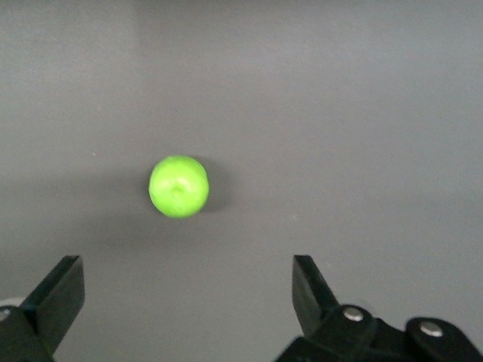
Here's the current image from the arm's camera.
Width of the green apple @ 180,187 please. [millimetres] 75 mm.
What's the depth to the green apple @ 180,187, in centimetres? 43 cm.
